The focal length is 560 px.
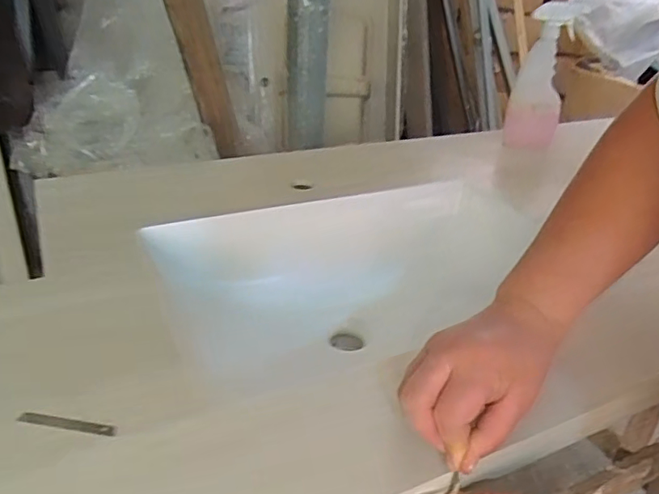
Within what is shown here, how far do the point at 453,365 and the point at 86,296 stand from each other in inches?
14.04

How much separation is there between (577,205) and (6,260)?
5.429 feet

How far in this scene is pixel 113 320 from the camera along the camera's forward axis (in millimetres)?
510

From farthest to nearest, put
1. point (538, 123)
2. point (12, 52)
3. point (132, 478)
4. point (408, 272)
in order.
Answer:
1. point (12, 52)
2. point (538, 123)
3. point (408, 272)
4. point (132, 478)

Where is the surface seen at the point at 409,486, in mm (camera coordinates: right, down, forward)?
(53, 157, 364)

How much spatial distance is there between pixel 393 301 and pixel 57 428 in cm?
48.0

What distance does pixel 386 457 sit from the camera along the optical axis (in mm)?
382

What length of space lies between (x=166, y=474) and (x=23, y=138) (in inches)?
53.36

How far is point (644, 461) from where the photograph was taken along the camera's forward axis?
2.051 feet

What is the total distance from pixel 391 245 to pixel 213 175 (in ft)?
0.881

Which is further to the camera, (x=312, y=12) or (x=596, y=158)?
(x=312, y=12)

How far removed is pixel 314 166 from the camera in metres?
0.863

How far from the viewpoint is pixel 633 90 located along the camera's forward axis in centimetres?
232.3

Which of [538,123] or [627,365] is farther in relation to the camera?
[538,123]

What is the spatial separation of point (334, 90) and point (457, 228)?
114.9 cm

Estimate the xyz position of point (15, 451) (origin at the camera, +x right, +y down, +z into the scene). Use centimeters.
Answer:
(-21.0, 13.8, 38.7)

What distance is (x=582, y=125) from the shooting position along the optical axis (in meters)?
1.058

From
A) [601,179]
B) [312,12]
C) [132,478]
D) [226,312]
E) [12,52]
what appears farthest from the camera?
[12,52]

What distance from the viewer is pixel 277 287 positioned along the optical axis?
74.3cm

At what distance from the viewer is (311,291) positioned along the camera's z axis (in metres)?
0.761

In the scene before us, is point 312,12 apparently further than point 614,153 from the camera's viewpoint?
Yes

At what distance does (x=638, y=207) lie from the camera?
40.2 cm

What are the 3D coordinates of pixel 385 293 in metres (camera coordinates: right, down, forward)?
(0.079, 0.065, 0.788)
